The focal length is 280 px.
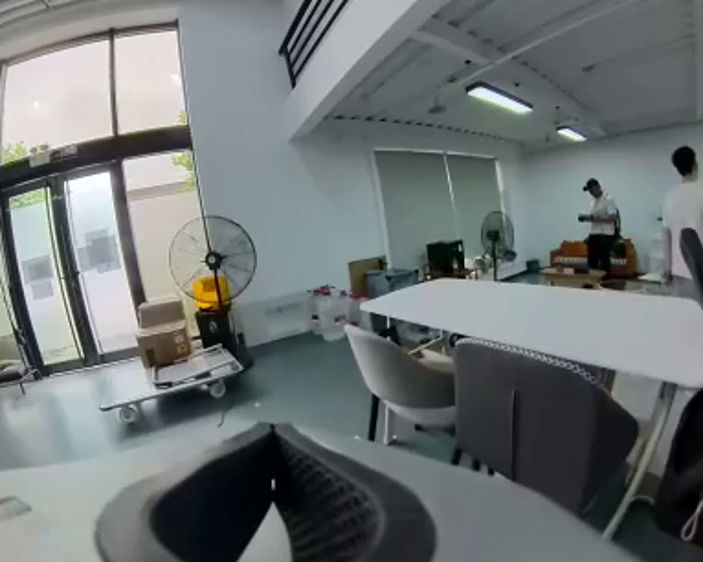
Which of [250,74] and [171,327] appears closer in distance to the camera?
[171,327]

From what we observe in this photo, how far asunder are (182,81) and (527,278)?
23.382 feet

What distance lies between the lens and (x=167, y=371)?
1910mm

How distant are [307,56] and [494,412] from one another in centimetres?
364.6

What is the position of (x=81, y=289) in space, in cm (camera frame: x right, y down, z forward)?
(-310.4, 8.0, 226.7)

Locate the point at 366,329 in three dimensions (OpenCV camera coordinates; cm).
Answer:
(16.9, 53.3, 308.5)

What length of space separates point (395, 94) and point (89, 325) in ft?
15.296

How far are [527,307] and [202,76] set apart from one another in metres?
3.917

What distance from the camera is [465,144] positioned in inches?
203.45

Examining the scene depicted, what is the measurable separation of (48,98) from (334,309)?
14.709ft

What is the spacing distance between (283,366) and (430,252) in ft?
9.741

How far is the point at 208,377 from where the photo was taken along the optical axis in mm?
1835

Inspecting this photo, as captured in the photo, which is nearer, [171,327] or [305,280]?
[171,327]

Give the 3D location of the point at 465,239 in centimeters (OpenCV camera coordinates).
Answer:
(218.2, -77.8, 536.0)

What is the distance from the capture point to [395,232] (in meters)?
4.361

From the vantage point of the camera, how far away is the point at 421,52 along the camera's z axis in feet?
7.280

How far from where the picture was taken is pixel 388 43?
1.697 meters

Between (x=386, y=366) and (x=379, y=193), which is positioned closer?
(x=386, y=366)

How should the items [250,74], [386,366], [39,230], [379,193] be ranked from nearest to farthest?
[386,366], [39,230], [250,74], [379,193]

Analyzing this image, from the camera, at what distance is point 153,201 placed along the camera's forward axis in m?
2.688

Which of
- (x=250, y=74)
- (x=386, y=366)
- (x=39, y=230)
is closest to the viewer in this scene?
(x=386, y=366)

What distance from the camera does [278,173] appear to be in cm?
321.0

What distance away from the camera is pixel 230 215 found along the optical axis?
2.928m
